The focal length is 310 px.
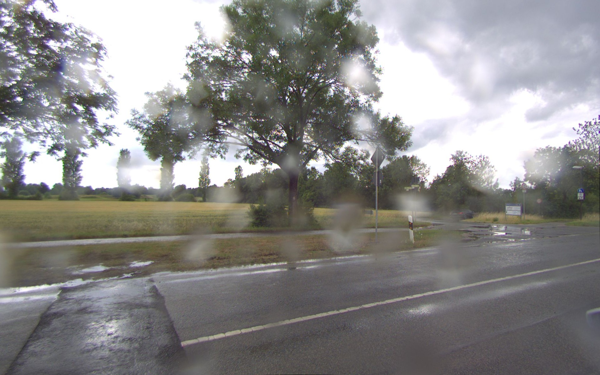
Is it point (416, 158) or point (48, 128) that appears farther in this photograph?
point (416, 158)

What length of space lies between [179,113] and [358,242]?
11165mm

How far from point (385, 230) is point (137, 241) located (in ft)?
34.0

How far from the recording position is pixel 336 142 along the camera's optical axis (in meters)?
21.2

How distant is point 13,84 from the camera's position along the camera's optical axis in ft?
32.8

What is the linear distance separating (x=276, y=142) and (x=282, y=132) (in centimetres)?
159

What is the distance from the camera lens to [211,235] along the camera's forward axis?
10606 millimetres

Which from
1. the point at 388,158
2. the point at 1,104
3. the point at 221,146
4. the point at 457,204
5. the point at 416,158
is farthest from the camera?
the point at 416,158

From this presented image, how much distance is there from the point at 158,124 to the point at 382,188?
5397 cm

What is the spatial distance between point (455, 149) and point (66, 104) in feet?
175

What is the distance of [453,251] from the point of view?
8513 mm

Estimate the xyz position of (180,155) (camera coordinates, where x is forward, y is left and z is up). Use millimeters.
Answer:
(13934, 5509, 1492)

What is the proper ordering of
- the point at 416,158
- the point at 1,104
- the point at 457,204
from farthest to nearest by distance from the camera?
the point at 416,158
the point at 457,204
the point at 1,104

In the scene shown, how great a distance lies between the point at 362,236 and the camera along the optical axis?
12.2 meters

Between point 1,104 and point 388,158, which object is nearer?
point 1,104

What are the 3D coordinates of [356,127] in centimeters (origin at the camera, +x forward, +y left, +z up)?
(1806, -317, 350)

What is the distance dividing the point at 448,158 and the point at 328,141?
140 feet

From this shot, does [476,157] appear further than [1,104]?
Yes

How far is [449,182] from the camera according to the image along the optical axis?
5356cm

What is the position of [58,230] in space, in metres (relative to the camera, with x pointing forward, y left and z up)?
(11.81, 9.35, -1.49)

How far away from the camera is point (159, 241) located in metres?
9.27

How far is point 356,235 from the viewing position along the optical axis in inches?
480

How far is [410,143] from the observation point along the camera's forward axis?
766 inches
